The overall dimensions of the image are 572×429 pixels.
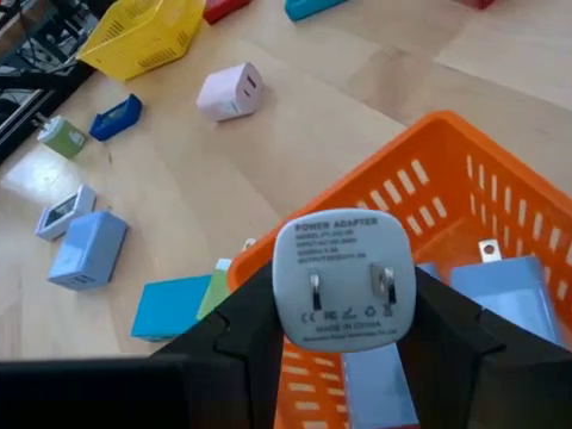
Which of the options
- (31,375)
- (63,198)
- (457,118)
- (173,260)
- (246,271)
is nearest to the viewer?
(31,375)

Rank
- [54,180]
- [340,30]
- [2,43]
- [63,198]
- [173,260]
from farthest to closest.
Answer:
[2,43], [54,180], [63,198], [340,30], [173,260]

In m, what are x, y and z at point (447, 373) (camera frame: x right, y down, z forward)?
(0.029, 0.029, 0.068)

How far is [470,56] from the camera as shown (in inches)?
9.08

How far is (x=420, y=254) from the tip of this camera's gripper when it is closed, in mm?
87

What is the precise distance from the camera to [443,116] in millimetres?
143

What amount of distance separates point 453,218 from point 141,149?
328mm

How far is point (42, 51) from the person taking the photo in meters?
1.73

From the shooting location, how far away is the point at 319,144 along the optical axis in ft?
0.86

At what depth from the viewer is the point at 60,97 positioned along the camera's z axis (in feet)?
2.09

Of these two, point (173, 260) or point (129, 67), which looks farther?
point (129, 67)

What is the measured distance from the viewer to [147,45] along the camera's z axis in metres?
0.46

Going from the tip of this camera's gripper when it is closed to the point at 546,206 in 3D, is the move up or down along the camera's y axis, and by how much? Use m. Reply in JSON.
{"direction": "up", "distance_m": 0.020}

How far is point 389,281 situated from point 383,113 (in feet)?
0.62

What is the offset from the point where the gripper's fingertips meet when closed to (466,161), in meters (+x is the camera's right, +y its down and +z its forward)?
(0.054, -0.038, 0.037)

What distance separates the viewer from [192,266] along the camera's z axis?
269mm

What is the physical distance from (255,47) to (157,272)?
0.784 feet

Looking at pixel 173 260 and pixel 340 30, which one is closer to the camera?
pixel 173 260

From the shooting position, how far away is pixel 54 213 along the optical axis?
0.41 m

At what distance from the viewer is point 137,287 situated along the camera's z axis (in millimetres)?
289

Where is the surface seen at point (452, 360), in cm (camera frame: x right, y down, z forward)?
(2.9, 2.6, 6.6)

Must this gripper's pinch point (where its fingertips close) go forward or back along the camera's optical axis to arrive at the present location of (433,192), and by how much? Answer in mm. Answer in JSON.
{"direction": "forward", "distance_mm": 56}

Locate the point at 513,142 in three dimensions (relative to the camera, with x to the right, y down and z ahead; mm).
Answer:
(114, -36, 187)

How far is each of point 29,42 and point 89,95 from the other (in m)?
1.41

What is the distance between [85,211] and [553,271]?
0.38 meters

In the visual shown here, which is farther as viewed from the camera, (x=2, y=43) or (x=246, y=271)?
(x=2, y=43)

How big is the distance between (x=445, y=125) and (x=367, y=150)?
0.309 feet
